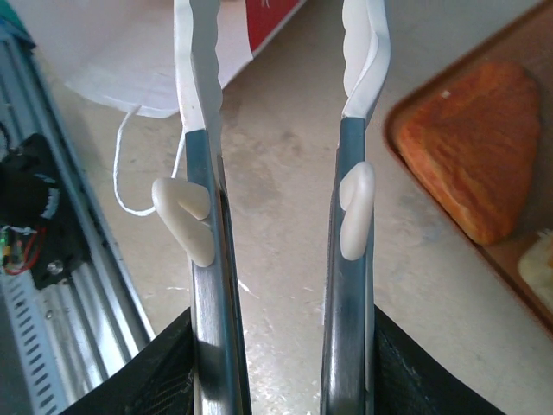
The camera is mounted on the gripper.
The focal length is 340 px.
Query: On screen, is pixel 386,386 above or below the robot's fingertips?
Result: Pixel 386,386 appears below the robot's fingertips in the picture.
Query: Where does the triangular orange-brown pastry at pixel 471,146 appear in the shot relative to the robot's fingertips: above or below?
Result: The triangular orange-brown pastry at pixel 471,146 appears above the robot's fingertips in the shot.
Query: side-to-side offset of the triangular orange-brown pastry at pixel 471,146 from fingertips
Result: 13.2 cm right, more or less.
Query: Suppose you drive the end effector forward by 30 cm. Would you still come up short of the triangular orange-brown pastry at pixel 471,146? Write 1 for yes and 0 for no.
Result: 0
